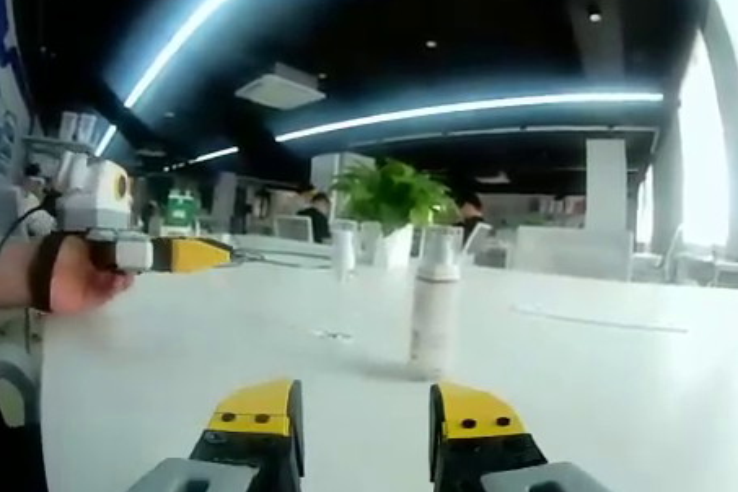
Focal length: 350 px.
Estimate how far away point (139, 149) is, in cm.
505.8
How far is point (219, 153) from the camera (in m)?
5.548
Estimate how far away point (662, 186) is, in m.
3.671
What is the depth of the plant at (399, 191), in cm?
100.4
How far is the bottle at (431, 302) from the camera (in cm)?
26.7
